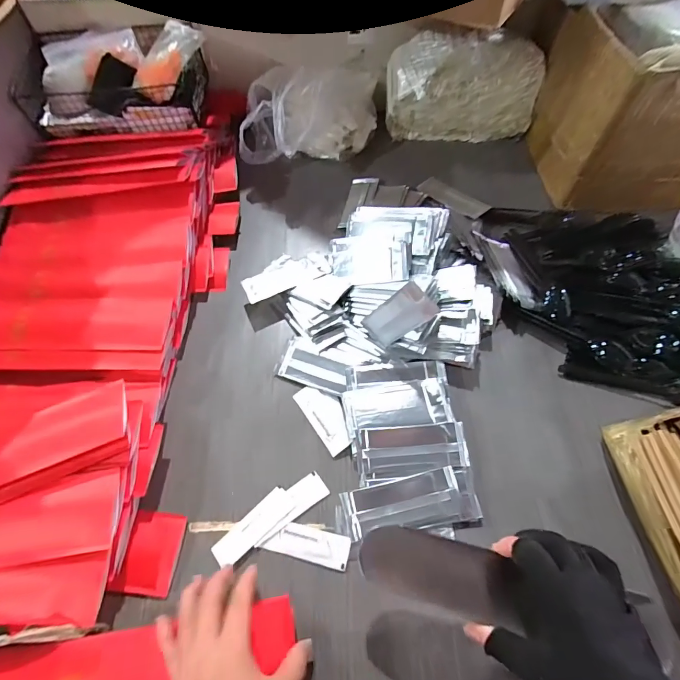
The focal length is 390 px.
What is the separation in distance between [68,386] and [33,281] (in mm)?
170

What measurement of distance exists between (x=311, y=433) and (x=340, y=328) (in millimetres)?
145

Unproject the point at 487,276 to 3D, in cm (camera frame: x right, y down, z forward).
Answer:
(20.5, -8.7, 53.8)

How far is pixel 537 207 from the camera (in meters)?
0.645

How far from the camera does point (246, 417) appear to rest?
477 millimetres

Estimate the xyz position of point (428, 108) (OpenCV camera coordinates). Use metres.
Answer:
(0.157, -0.409, 0.685)

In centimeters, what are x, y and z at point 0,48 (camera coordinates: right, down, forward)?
(-50.4, -43.4, 57.6)

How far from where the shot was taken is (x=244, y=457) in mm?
452

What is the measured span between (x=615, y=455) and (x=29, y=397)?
0.681 m

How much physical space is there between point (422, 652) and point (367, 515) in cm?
12.6

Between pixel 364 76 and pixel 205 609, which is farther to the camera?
pixel 364 76

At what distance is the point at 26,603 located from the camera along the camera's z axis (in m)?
0.361

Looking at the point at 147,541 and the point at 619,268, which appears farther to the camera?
the point at 619,268

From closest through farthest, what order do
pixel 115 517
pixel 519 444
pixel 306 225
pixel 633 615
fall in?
1. pixel 633 615
2. pixel 115 517
3. pixel 519 444
4. pixel 306 225

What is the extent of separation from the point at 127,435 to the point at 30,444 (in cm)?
10.4

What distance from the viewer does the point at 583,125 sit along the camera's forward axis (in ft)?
1.853

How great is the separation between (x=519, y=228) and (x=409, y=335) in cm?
31.1

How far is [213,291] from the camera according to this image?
570mm

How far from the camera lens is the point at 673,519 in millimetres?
372

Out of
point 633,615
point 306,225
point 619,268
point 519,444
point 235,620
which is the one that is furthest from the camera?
point 306,225

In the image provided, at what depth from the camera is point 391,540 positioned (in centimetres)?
33.9

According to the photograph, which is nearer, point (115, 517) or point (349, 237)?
point (115, 517)

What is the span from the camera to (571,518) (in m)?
0.416
